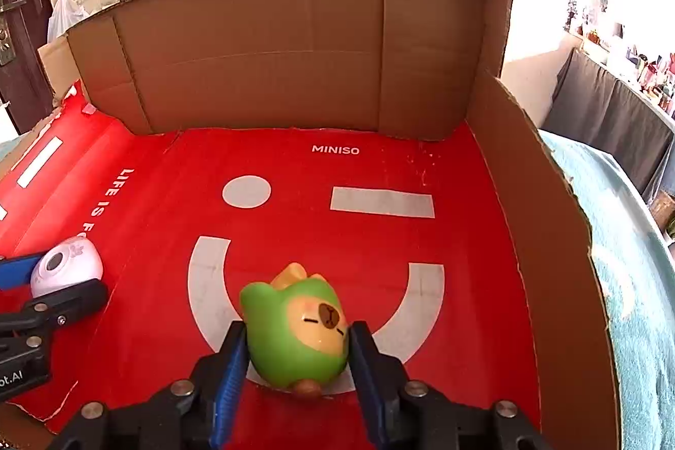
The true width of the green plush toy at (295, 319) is 4 cm.
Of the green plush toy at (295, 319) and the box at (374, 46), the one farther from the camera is the box.
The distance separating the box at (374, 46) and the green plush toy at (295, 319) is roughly 18 cm.
